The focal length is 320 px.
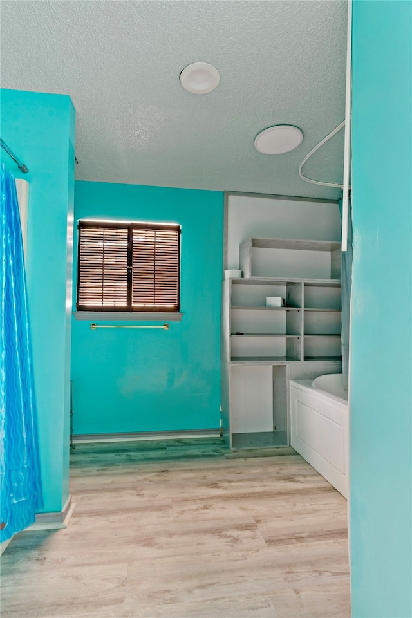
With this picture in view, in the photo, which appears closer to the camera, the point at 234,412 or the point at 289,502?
the point at 289,502

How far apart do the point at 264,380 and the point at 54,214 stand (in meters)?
2.56

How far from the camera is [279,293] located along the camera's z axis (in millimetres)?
3506

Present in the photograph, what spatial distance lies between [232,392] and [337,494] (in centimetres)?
128

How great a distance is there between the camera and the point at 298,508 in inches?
80.2

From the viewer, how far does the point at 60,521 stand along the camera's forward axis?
6.06ft

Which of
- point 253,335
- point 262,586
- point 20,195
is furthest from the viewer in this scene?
point 253,335

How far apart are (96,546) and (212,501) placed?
2.47 ft

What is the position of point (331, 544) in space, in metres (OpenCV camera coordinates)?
(0.67, 1.25, 1.70)

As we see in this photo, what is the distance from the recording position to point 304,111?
2.08 m

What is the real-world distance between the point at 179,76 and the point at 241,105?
1.44 feet

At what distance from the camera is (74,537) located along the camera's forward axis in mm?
1748

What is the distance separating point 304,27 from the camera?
149cm

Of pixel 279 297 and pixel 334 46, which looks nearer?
pixel 334 46

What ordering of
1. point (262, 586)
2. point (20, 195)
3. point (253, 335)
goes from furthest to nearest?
1. point (253, 335)
2. point (20, 195)
3. point (262, 586)

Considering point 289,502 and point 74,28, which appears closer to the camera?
point 74,28

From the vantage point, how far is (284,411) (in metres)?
3.21

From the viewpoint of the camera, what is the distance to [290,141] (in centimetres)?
239

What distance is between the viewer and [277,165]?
9.20ft

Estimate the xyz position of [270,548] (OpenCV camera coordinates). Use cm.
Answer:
(33, 124, 167)

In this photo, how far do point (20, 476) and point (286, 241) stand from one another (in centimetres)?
282

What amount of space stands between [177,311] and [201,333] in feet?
1.10

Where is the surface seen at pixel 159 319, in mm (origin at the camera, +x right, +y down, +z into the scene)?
(-468, 108, 3258)
